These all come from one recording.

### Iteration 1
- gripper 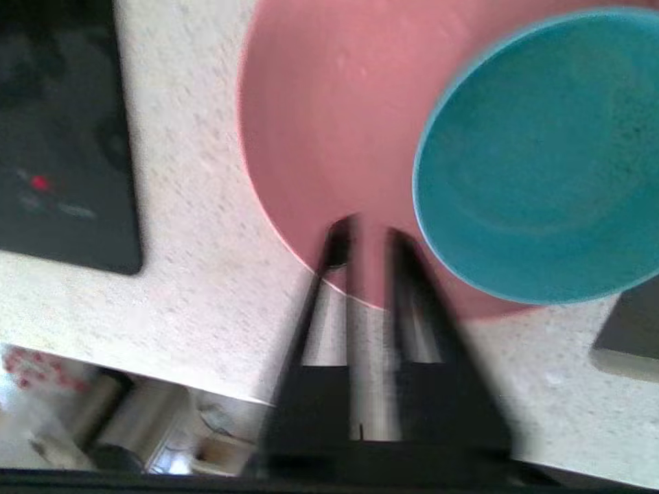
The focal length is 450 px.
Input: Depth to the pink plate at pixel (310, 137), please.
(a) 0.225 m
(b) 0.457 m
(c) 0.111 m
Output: a
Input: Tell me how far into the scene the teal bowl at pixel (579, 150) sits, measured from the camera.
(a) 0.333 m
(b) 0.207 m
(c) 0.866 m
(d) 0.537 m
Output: b

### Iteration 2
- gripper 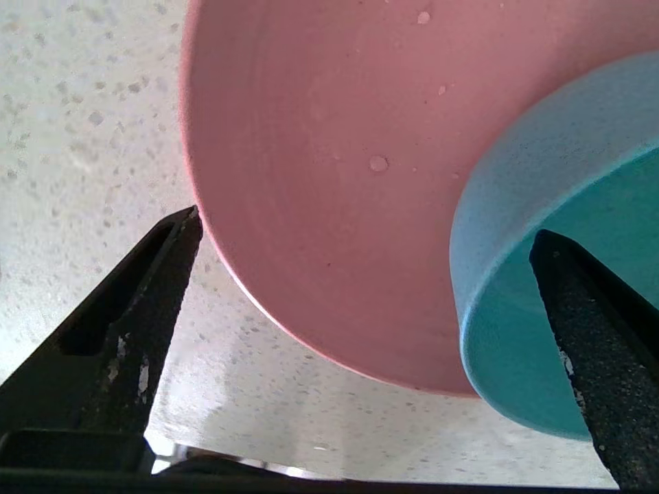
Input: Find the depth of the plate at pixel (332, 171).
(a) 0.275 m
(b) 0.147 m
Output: b
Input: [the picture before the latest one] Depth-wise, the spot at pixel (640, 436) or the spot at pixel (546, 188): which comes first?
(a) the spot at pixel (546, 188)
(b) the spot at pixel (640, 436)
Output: a

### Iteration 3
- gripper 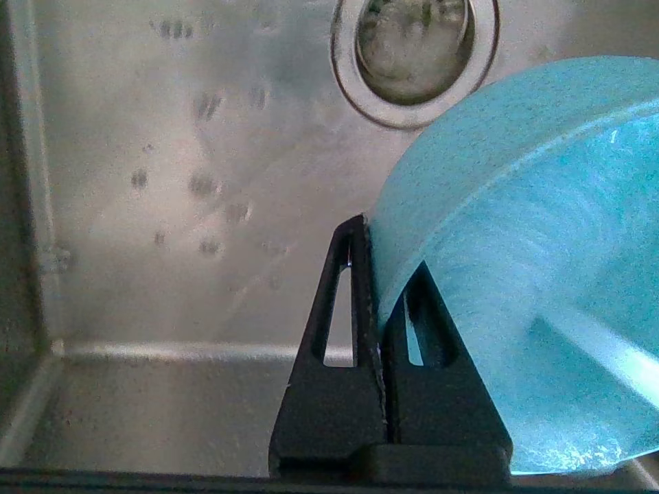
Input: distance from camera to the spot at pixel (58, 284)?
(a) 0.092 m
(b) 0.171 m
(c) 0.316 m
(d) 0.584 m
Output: c

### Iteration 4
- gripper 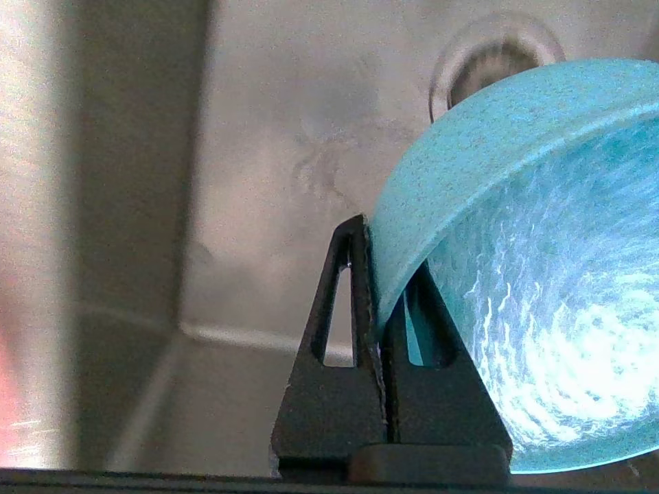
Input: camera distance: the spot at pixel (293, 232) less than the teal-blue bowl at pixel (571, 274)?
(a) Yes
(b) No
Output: b
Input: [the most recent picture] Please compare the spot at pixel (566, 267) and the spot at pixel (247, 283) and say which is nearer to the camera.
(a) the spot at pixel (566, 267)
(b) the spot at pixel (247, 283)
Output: a
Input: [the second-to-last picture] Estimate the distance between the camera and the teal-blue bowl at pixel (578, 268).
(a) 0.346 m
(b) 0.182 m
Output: b

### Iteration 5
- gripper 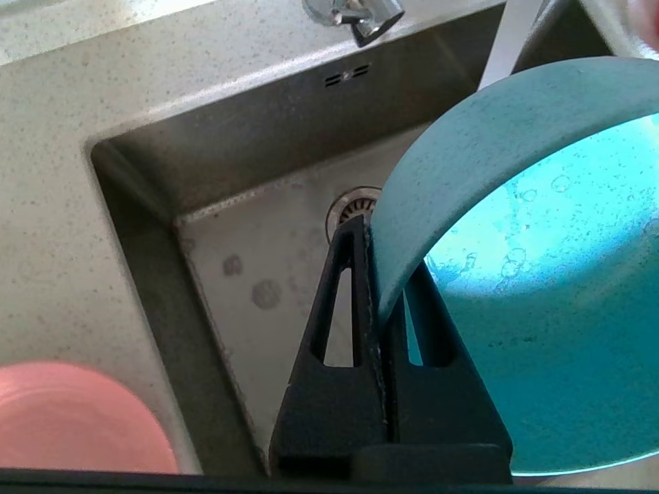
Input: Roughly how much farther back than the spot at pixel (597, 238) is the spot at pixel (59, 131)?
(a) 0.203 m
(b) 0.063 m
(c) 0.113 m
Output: a
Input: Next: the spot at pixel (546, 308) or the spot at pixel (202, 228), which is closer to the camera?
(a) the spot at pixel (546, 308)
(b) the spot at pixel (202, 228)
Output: a

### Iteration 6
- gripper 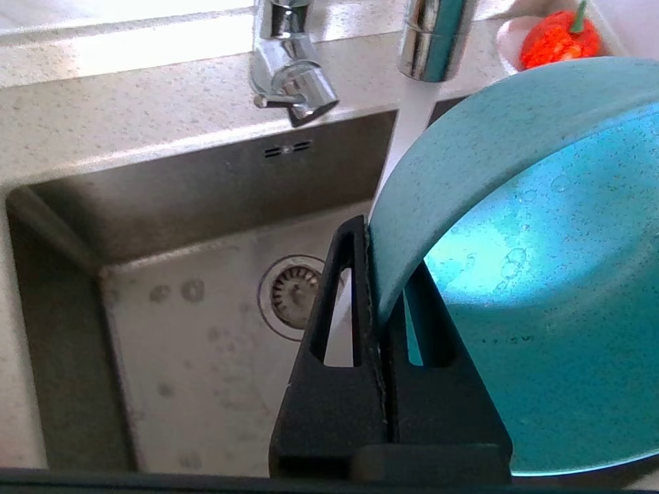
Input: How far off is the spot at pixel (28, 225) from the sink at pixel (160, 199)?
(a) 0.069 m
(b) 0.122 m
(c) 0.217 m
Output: b
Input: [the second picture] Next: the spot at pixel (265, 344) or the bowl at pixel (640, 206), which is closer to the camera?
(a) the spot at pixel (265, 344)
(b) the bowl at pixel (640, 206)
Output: b
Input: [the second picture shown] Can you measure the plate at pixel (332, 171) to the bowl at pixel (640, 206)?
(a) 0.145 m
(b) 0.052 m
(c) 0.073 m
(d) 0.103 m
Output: d
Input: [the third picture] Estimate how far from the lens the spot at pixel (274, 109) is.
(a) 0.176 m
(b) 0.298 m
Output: b
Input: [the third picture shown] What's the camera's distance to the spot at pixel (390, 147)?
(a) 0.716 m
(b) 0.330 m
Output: b
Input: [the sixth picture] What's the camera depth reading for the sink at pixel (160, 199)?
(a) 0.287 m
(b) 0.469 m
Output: b
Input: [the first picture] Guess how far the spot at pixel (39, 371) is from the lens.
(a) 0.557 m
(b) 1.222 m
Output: b
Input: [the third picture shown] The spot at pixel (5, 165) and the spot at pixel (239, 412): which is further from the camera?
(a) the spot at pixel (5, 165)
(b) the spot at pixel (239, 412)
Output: b
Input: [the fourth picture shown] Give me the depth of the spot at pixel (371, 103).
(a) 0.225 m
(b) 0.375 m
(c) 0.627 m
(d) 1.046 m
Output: b
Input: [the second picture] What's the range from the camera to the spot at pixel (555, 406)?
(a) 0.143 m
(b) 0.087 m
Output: a
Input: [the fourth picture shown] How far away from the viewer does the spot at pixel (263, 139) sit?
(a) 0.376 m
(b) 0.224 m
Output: a
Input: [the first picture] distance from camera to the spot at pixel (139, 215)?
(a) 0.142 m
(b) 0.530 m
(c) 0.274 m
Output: c
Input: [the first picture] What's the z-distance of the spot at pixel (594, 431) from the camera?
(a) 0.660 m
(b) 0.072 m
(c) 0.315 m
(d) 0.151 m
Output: c
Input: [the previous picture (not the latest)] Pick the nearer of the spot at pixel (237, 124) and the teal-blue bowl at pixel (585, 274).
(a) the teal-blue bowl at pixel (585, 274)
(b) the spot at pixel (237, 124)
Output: a
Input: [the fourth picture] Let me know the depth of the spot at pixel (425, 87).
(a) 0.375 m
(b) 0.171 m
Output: a
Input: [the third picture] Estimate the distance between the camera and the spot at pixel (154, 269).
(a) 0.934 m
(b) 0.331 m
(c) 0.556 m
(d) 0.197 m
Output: b
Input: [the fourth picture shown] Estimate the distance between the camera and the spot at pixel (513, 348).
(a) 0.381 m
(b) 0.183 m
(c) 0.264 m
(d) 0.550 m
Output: b
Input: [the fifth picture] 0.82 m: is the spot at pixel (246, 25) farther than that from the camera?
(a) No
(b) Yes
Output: a
